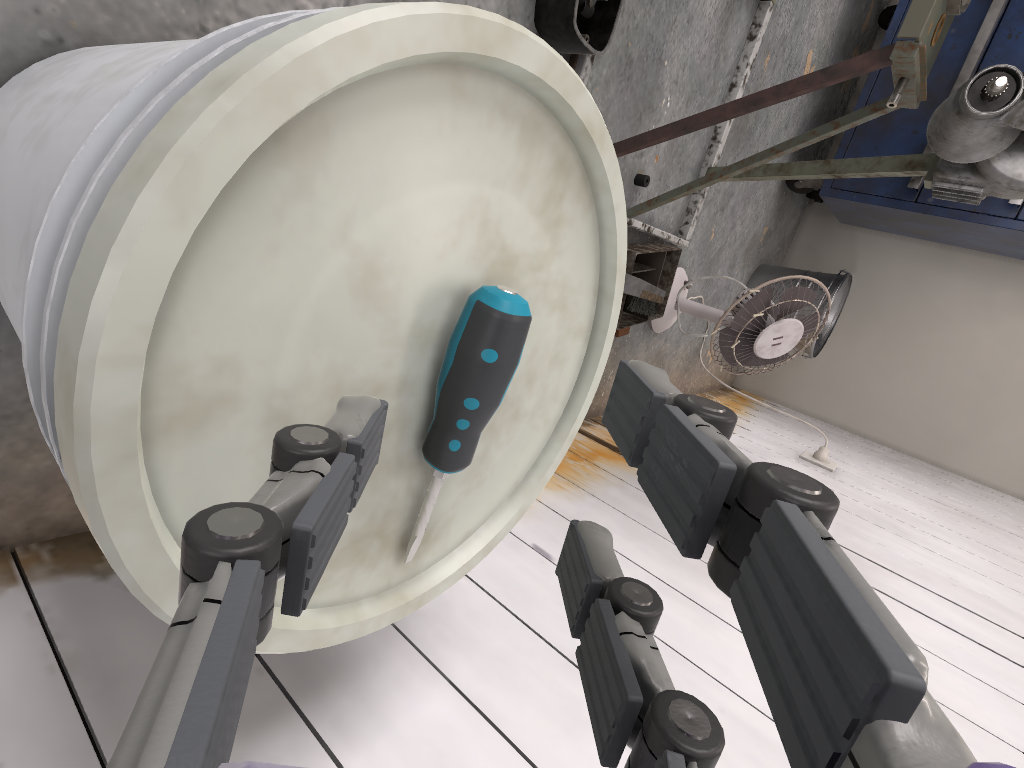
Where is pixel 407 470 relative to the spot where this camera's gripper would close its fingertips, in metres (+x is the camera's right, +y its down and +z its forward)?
(-0.046, 0.017, 0.126)

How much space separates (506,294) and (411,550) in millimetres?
148

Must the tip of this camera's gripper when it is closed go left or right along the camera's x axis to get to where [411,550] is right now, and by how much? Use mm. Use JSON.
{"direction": "left", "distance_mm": 47}

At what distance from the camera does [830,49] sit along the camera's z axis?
1506mm

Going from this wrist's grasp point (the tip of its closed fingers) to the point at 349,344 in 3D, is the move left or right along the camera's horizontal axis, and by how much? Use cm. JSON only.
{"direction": "left", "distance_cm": 5.8}

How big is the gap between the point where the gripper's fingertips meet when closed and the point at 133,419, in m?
0.104

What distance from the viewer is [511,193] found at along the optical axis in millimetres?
252

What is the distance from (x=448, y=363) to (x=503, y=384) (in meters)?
0.027

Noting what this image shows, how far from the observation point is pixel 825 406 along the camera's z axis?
1949mm

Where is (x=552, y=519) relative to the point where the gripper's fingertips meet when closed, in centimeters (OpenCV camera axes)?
(6.4, 16.4, 61.4)

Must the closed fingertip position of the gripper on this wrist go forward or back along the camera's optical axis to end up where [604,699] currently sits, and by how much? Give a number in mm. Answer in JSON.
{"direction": "back", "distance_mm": 26}

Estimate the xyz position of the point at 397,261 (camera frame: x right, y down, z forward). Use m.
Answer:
(-0.046, -0.049, 0.216)

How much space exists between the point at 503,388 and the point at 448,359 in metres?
0.029

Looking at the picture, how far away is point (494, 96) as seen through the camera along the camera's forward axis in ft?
0.728

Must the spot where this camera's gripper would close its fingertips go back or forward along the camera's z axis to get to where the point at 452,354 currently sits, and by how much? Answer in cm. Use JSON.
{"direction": "forward", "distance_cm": 9.8}

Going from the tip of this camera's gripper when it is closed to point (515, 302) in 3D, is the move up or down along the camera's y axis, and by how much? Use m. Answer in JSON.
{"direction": "up", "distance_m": 0.062}

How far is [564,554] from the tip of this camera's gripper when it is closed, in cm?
4.5

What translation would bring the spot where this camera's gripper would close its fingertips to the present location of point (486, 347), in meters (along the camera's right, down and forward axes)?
(-0.004, -0.042, 0.088)

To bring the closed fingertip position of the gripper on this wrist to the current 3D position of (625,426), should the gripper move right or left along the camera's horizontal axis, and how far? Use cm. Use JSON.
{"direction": "right", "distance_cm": 3.6}

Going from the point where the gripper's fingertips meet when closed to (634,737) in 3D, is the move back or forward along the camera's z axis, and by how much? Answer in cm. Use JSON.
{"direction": "back", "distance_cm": 2.6}
